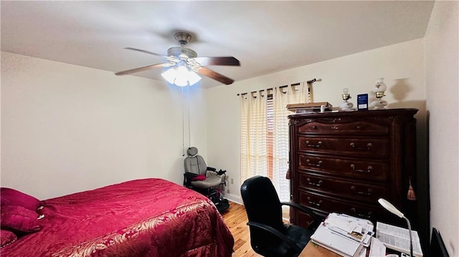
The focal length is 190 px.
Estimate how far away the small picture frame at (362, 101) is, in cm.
195.6
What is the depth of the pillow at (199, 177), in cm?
349.2
